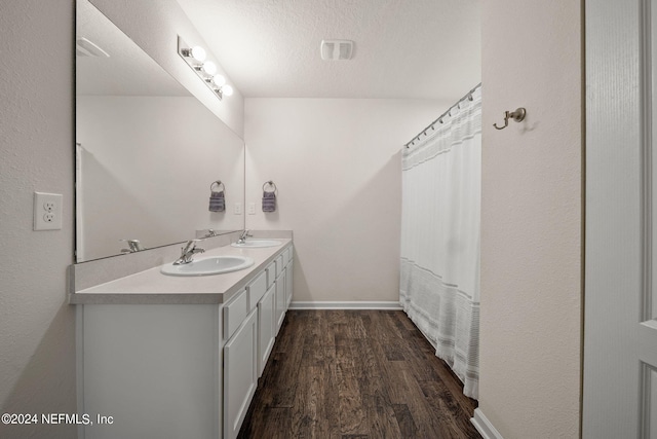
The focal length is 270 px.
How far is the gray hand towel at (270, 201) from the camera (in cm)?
286.1
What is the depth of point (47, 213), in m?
0.850
